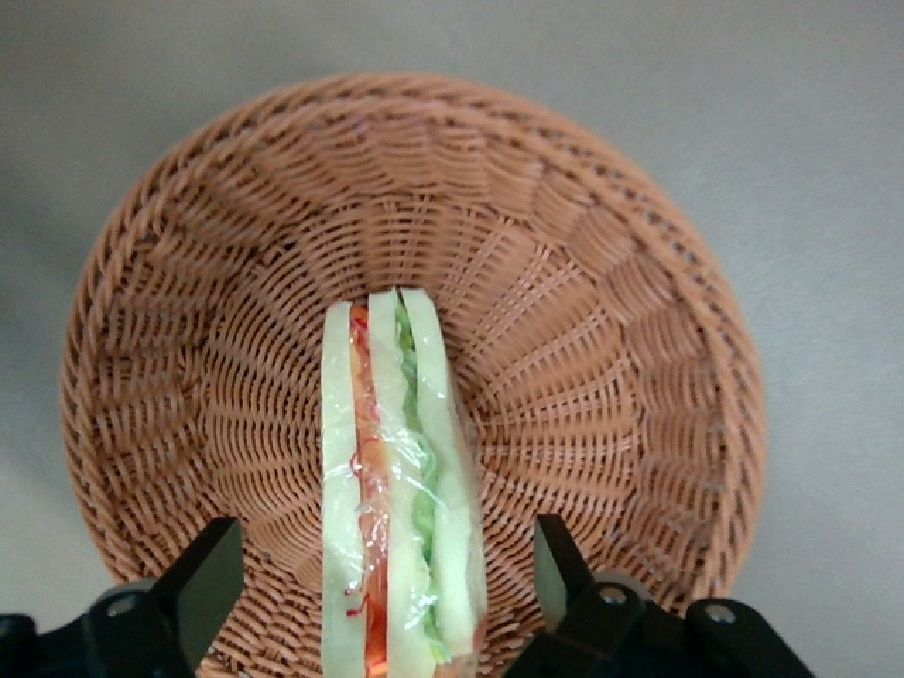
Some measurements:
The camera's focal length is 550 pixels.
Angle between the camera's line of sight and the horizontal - 75°
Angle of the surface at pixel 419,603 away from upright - 49°
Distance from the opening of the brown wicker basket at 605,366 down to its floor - 45 millimeters
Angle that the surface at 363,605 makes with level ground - 31°
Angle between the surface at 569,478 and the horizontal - 4°
